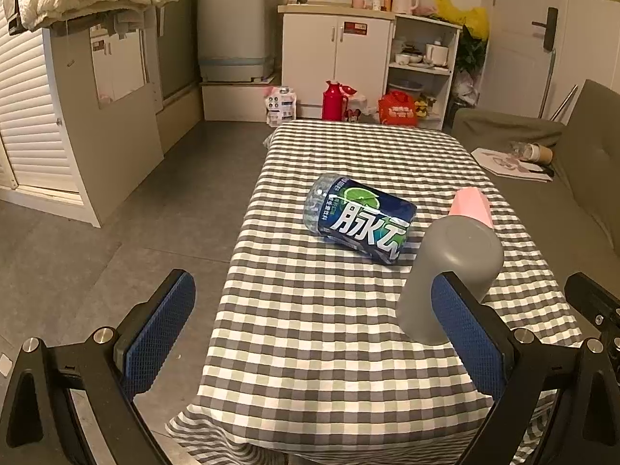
Prompt: How wide does the blue drink bottle at <362, 219> measure? Use cm. Tell me briefly.
Response: That'd be about 6.6 centimetres.

Prompt: Sanity check: how long is the blue drink bottle at <362, 219> really? Use cm. Tell me briefly.
Response: About 11.0 centimetres.

Prompt: The blue drink bottle at <362, 219> is how far from the camera? Use cm. Tell me briefly.
Response: I'd estimate 28.8 centimetres.

